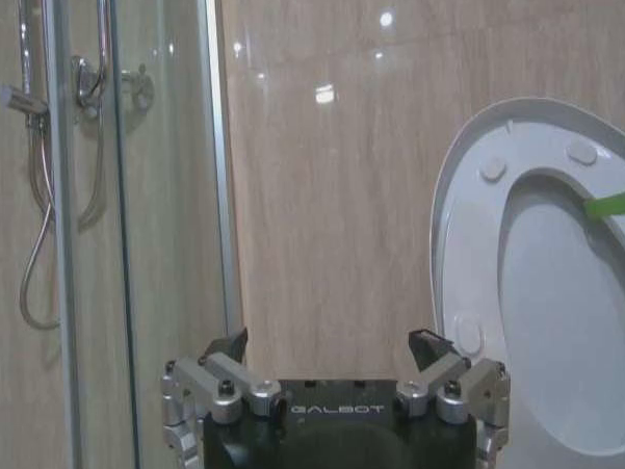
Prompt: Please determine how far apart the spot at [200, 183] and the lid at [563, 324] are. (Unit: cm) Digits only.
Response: 72.7

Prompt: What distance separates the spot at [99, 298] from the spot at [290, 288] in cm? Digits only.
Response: 44.7

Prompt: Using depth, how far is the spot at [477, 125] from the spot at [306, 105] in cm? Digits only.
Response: 42.1

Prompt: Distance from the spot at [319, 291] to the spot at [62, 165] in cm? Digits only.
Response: 54.2

